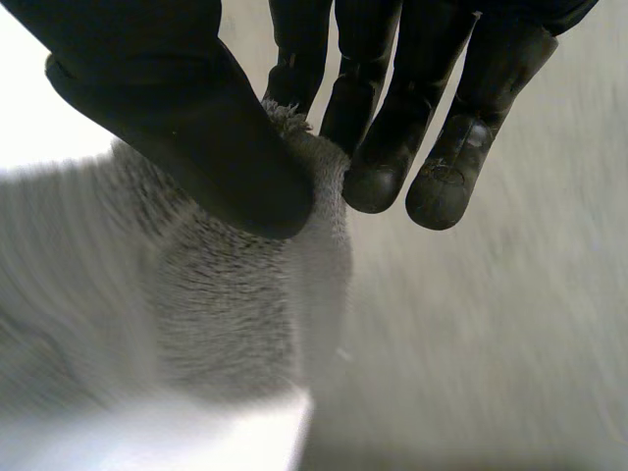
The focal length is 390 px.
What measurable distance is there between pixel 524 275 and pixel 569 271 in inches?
2.56

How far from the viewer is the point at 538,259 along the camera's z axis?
60.6 cm

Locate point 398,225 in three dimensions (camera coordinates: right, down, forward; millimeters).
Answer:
(144, -12, 631)

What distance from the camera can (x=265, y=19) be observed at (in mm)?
553

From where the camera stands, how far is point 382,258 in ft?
2.159

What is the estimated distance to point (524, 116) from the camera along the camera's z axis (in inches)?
21.00

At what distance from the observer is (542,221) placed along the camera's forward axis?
584 millimetres

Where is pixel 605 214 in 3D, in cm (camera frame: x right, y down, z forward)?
(43.3, -2.6, 56.1)

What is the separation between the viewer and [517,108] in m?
0.531

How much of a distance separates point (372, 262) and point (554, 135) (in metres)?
0.327

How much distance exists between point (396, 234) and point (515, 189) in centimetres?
18.8

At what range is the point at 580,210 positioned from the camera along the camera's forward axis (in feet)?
1.856

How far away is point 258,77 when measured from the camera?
589 mm

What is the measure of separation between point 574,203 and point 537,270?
0.117 m

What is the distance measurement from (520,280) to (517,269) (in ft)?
0.068

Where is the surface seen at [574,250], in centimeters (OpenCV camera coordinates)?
(40.7, 2.8, 59.0)

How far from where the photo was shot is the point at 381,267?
665 millimetres

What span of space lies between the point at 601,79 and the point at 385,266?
39.5 centimetres
